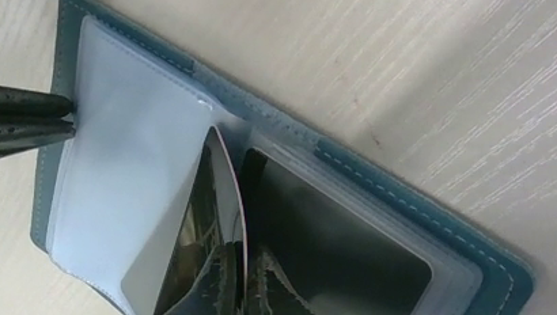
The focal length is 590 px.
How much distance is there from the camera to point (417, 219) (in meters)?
0.131

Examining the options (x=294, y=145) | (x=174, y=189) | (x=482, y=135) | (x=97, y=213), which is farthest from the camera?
(x=97, y=213)

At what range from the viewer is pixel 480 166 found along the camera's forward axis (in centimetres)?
12.6

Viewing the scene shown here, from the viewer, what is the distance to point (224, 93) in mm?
156

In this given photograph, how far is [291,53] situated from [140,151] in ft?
0.194

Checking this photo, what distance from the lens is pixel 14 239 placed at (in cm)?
25.2

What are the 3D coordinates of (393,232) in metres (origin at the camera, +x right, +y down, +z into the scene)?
(0.025, 0.017, 0.132)

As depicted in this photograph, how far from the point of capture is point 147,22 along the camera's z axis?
0.560ft

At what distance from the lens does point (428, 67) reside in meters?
0.127

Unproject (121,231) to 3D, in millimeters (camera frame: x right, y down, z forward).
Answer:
(-53, 25, 193)

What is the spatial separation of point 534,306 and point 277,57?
0.269 ft

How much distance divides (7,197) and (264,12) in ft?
0.517

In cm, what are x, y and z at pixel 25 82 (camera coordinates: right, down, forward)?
(-9.4, -2.8, 21.5)

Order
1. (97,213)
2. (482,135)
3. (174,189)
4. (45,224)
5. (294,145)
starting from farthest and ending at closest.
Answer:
(45,224) → (97,213) → (174,189) → (294,145) → (482,135)

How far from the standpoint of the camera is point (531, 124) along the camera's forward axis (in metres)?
0.118

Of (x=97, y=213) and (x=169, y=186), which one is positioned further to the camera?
(x=97, y=213)

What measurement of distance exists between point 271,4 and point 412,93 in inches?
1.63

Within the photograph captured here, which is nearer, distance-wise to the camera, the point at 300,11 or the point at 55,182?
the point at 300,11

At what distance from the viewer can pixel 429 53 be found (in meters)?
0.126

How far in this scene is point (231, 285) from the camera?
109mm

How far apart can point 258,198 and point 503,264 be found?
0.195 feet

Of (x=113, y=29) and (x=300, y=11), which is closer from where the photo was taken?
(x=300, y=11)

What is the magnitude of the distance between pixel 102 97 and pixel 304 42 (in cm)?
7.2
